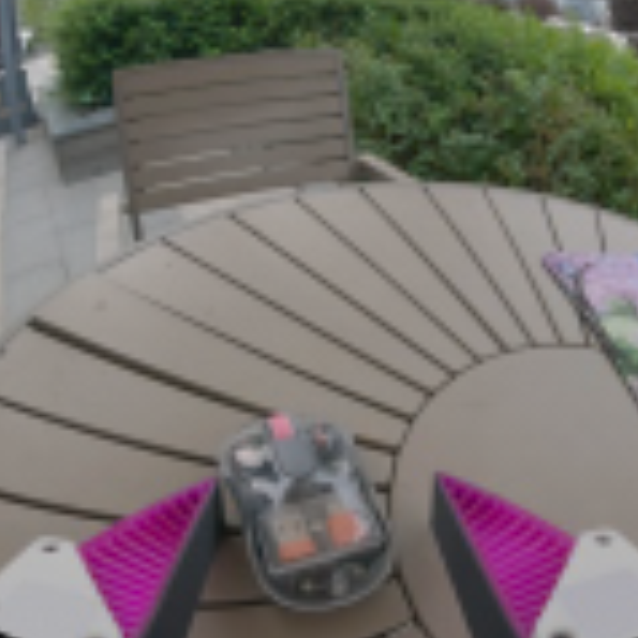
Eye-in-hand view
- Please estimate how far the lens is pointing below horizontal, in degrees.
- About 38°
